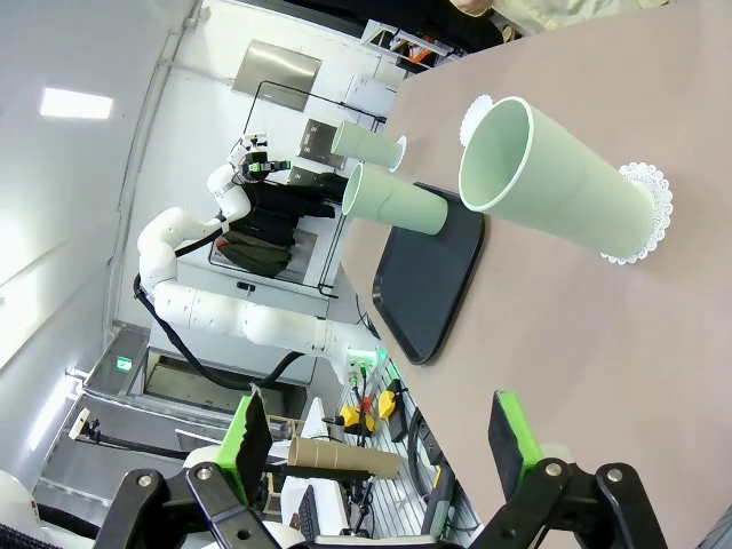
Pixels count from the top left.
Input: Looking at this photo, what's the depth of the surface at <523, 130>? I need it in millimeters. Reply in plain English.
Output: The depth of the surface at <523, 130> is 294 millimetres.
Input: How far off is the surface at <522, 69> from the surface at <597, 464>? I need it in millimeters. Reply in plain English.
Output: The real-world distance between the surface at <597, 464> and the surface at <522, 69> is approximately 535 millimetres.
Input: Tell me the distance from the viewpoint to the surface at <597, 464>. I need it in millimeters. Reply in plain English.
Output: Relative to the camera, the surface at <597, 464> sits at a depth of 289 millimetres.
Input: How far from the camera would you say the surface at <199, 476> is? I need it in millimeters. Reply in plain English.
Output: The depth of the surface at <199, 476> is 94 millimetres.
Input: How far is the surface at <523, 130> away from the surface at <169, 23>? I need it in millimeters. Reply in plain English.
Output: A straight line from the surface at <523, 130> to the surface at <169, 23> would be 4247 millimetres long.
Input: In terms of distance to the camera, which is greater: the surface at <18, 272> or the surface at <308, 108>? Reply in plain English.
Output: Comparing the surface at <18, 272> with the surface at <308, 108>, the object at greater depth is the surface at <308, 108>.
